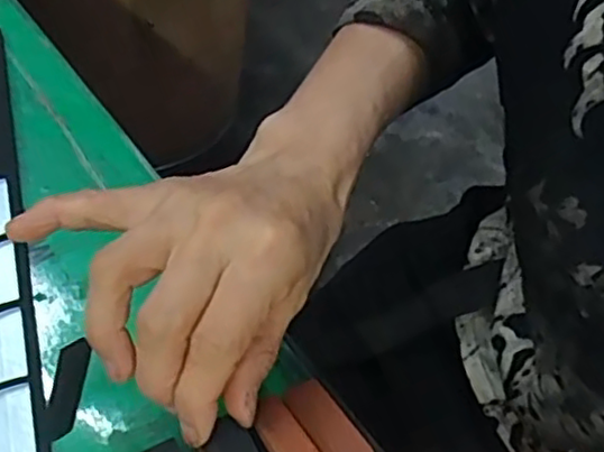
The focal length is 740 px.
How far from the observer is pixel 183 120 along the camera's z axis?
115.5cm

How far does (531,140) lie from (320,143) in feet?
0.278

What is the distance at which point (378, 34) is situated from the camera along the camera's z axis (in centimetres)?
35.7

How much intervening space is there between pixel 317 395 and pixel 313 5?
137.8cm

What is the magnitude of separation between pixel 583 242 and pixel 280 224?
0.324 ft

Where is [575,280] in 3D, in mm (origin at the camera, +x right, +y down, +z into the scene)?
(88, 17, 250)

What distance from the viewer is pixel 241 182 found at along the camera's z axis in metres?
0.282

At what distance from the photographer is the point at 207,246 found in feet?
0.827

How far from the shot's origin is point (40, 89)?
0.403 metres

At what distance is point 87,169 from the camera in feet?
1.245

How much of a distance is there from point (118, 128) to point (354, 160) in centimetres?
15.1

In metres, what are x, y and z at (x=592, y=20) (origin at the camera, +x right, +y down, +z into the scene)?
(0.090, -0.065, 0.239)

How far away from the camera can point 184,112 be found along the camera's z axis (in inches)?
45.04

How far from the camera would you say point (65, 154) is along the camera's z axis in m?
0.382

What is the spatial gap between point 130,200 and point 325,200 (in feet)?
0.251

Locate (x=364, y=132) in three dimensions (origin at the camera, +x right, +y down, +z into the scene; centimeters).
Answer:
(2.6, -4.1, 32.4)

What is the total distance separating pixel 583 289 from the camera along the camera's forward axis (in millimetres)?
249

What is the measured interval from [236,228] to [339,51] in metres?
0.142
